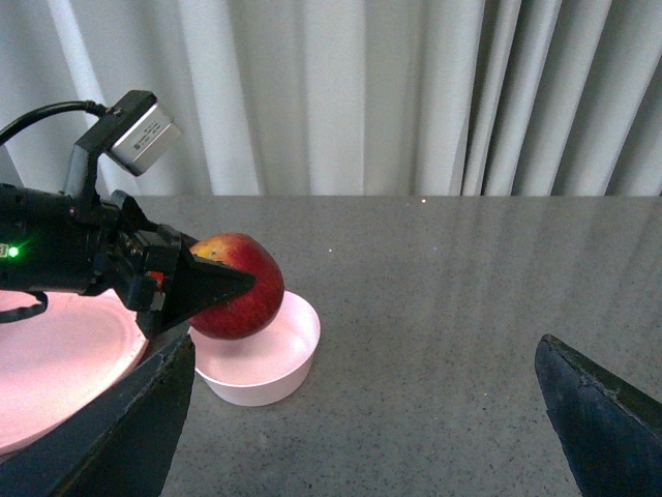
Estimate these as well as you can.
Operator: Depth order question: does the spot at pixel (531, 297) come after the spot at pixel (266, 302) going away from the camera?
Robot: yes
Operator: What distance separates the spot at pixel (264, 297) from the camera?
Robot: about 32.6 cm
Operator: In this picture, how far from the camera is the spot at pixel (218, 433)?
Robot: about 34.2 cm
Operator: Estimate depth: the spot at pixel (397, 478).
Robot: about 30.9 cm
Operator: what depth is the spot at pixel (321, 357) at
Robot: about 41.0 cm
Operator: Let me know the depth of the spot at pixel (559, 285).
Robot: about 51.0 cm
Operator: Give the 3D distance separating the spot at pixel (266, 302) and the spot at pixel (321, 357).
Robot: about 11.1 cm
